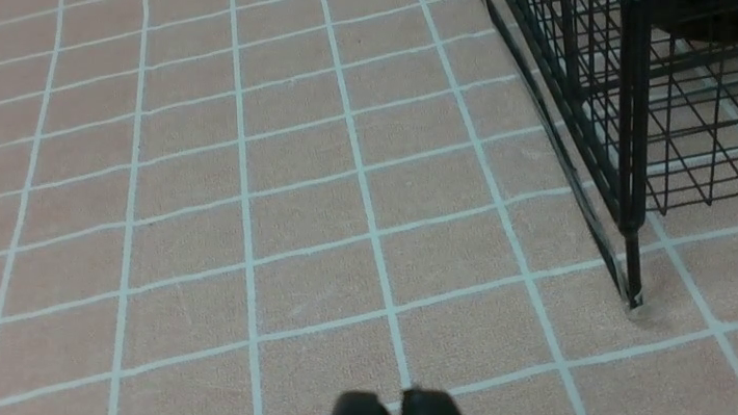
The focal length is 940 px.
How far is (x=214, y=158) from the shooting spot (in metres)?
0.411

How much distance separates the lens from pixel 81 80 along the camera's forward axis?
0.477 meters

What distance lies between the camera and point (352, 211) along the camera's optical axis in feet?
1.207

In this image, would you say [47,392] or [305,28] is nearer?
[47,392]

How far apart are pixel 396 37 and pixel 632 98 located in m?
0.213

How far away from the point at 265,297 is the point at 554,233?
0.353ft

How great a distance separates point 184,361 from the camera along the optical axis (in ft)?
1.072

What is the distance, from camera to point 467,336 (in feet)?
1.023

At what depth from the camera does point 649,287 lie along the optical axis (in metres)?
0.312

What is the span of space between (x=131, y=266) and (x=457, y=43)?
0.602ft

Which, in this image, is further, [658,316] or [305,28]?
[305,28]

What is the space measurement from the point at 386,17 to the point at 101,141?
0.496ft

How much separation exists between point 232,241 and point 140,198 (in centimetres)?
5.5

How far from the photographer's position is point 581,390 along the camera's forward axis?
287mm

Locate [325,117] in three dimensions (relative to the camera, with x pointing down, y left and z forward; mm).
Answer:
(-40, 19, 418)

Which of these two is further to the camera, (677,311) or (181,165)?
(181,165)

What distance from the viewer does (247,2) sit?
505mm

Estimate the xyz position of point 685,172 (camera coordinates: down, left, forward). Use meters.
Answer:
(-0.013, -0.116, 0.345)

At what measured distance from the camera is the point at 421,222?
35.7cm

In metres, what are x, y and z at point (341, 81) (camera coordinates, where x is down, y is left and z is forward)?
(-0.058, 0.013, 0.436)

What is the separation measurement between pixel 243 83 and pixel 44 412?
0.189 metres
